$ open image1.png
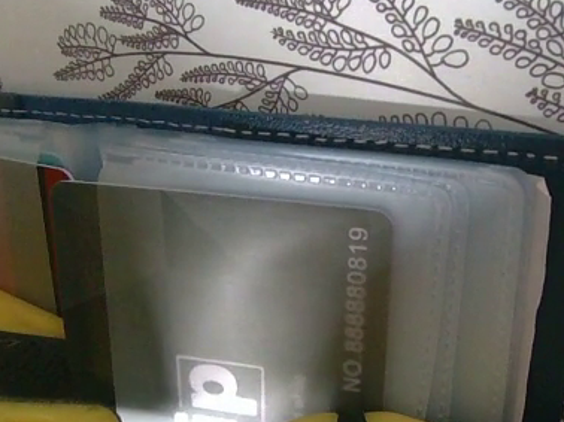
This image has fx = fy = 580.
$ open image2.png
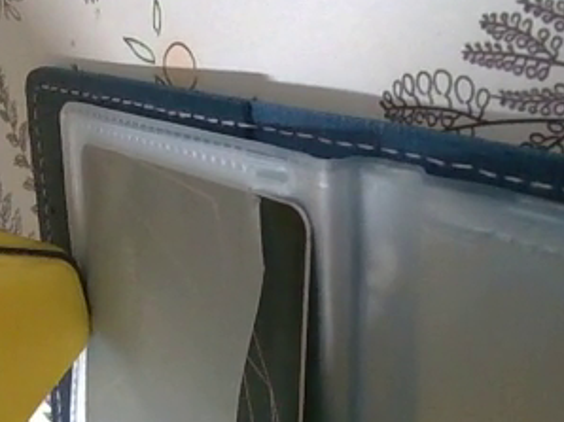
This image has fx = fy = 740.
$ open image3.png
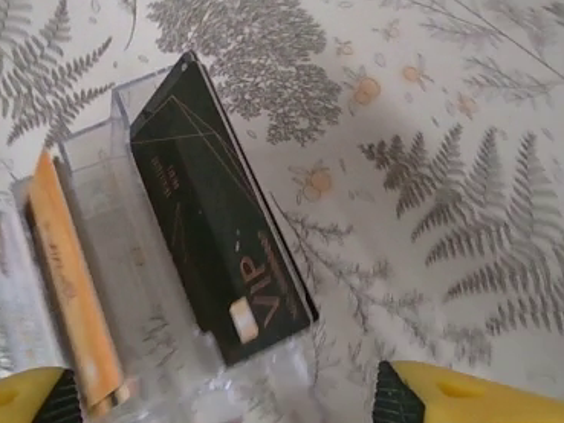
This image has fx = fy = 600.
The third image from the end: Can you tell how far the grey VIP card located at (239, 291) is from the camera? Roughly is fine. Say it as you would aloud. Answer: nine centimetres
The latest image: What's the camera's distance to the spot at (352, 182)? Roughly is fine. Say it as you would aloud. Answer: thirty centimetres
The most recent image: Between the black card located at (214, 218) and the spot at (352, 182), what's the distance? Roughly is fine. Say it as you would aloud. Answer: thirteen centimetres
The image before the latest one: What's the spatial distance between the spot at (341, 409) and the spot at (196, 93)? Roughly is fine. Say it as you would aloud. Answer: five centimetres
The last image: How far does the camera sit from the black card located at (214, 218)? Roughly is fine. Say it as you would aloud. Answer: eighteen centimetres
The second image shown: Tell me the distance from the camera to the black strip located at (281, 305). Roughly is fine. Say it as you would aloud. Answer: nine centimetres
